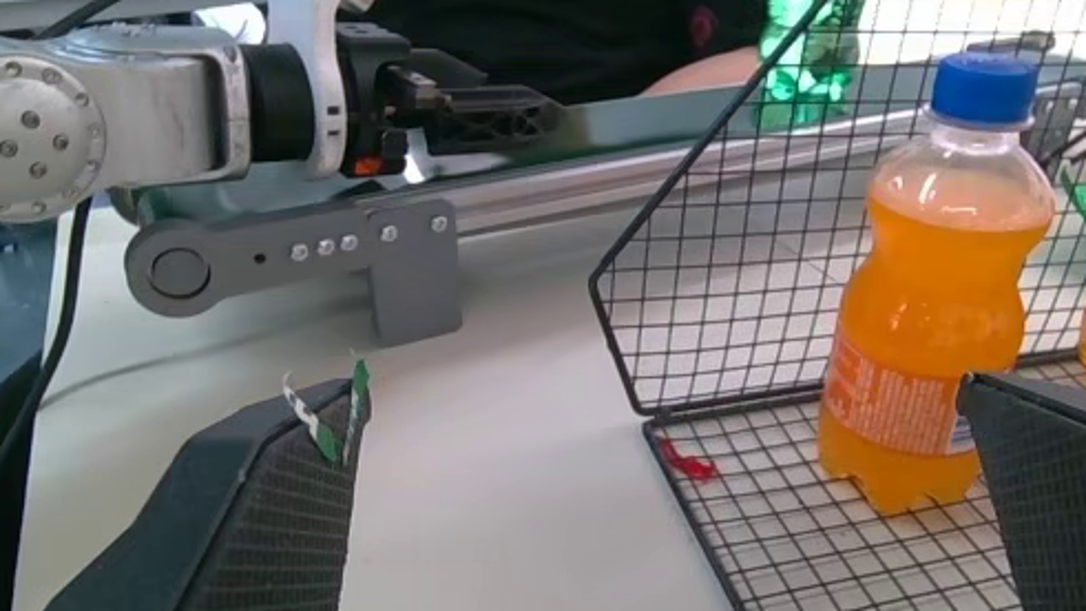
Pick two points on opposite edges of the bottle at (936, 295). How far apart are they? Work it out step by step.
Real span ≈ 16.7 cm
Endpoints: (882, 511), (998, 56)
Apparent span = sqrt((998 - 882)^2 + (511 - 56)^2) = 470 px
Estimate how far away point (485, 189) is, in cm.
42.7
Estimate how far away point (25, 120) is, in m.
0.297
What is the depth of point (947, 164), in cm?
28.1
